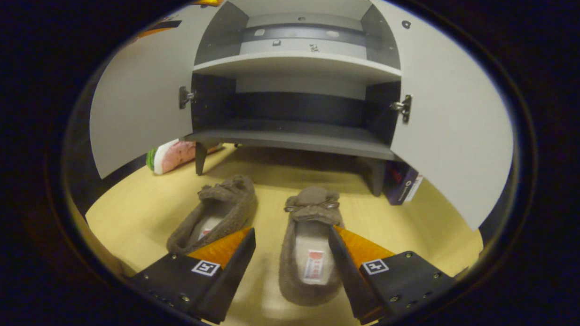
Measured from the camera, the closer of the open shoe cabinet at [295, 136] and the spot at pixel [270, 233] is the spot at pixel [270, 233].
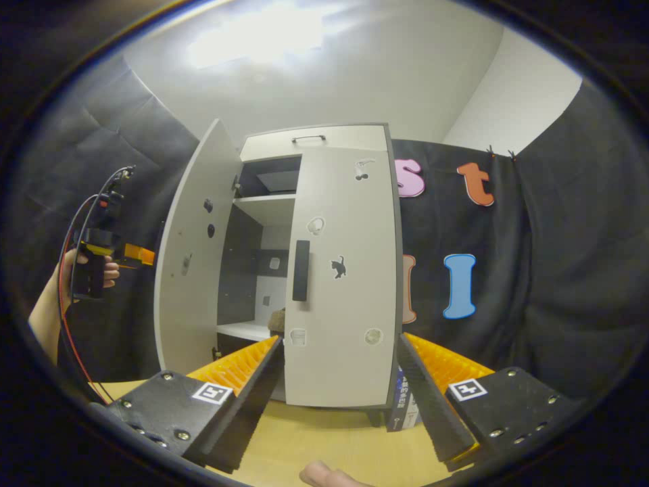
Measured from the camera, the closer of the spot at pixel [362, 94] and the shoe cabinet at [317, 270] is the shoe cabinet at [317, 270].
